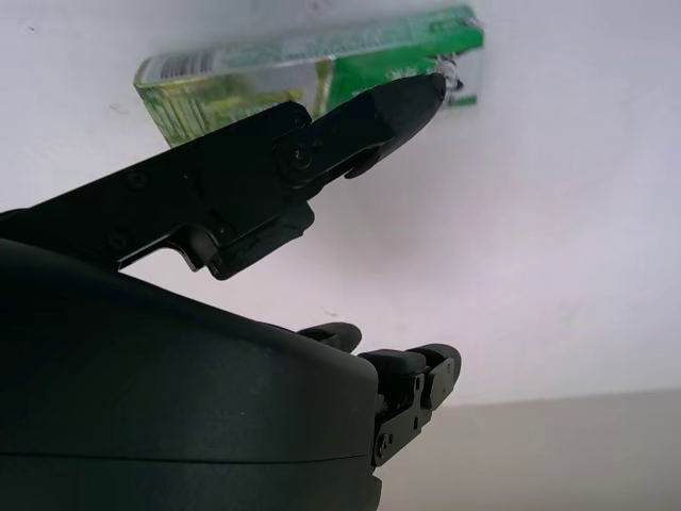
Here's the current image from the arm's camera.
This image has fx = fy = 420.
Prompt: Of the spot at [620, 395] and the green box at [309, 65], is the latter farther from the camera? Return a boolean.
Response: False

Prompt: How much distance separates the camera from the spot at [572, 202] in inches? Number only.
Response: 10.7

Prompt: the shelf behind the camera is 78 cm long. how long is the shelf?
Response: 78 cm

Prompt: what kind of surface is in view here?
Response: a plain white surface

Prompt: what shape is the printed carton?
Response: a long rectangular box

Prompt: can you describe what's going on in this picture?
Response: a black robotic hand reaches in from the left over a pale, mostly bare surface. behind its upper finger lies a green and white printed carton with a barcode near one end. a duller greyish area shows at the bottom right.

